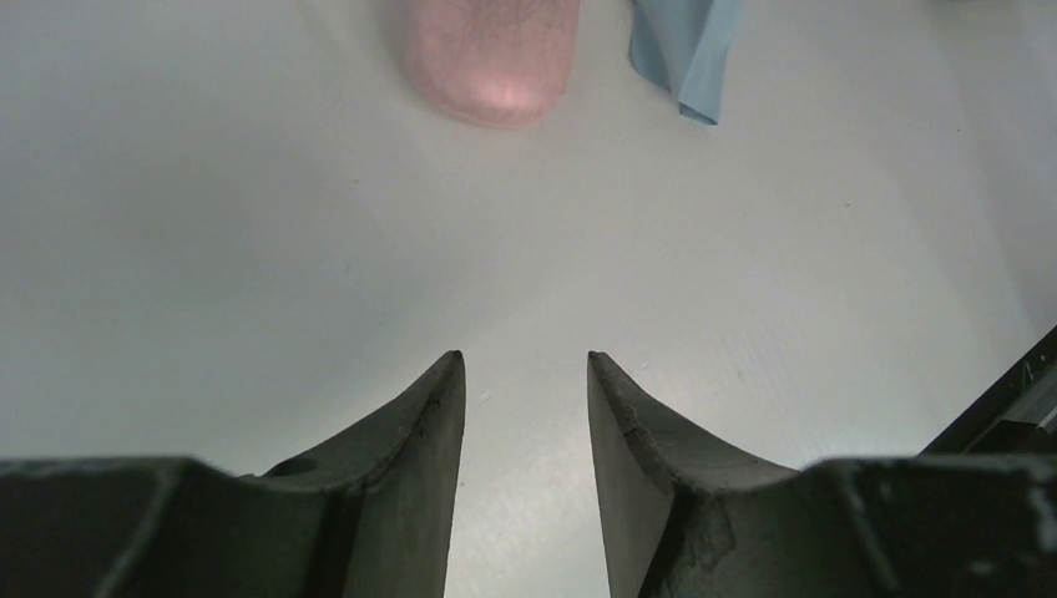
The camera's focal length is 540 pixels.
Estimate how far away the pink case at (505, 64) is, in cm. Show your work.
Actual size ≈ 6.5 cm
Opposite edges: (409, 64), (571, 64)
Apparent size = 571 − 409 = 162 px
Distance from the camera = focal length × actual size / apparent size = 540 × 6.5 / 162 = 21.7 cm
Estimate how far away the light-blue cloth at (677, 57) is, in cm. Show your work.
Actual size ≈ 4.2 cm
Opposite edges: (631, 53), (725, 62)
Apparent size = √((725 − 631)² + (62 − 53)²) = 94 px
Distance from the camera = focal length × actual size / apparent size = 540 × 4.2 / 94 = 24.1 cm
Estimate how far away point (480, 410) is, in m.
0.215
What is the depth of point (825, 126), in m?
0.273
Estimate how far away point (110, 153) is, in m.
0.179
